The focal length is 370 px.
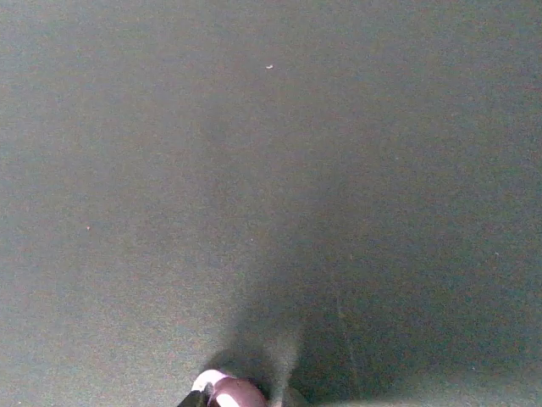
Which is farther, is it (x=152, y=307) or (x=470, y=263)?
(x=152, y=307)

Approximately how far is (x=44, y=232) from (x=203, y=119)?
82 millimetres

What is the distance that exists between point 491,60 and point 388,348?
0.267 ft

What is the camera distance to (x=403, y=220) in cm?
10.5

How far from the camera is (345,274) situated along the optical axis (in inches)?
4.25

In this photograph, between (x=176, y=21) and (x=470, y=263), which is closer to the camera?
(x=470, y=263)

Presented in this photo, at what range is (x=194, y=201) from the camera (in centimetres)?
12.2

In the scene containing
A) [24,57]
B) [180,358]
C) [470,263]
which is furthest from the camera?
[24,57]

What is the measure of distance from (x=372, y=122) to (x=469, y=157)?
0.03m

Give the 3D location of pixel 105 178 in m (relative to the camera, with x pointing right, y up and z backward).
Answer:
(-0.063, 0.009, -0.133)

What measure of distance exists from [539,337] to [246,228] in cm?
8.0

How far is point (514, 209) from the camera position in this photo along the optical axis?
0.322ft

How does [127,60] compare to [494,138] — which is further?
[127,60]

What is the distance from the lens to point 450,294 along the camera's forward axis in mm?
101

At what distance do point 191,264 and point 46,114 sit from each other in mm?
92

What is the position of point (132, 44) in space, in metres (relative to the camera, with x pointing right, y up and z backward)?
(-0.052, 0.060, -0.134)

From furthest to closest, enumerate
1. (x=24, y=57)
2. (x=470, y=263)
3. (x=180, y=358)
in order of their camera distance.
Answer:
1. (x=24, y=57)
2. (x=180, y=358)
3. (x=470, y=263)

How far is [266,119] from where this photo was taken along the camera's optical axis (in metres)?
0.12

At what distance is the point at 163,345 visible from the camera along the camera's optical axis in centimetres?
12.2

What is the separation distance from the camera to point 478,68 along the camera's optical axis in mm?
102

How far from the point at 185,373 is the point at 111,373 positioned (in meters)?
0.03

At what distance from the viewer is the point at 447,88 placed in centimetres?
10.4

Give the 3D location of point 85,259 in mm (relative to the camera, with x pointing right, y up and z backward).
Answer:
(-71, -22, -134)
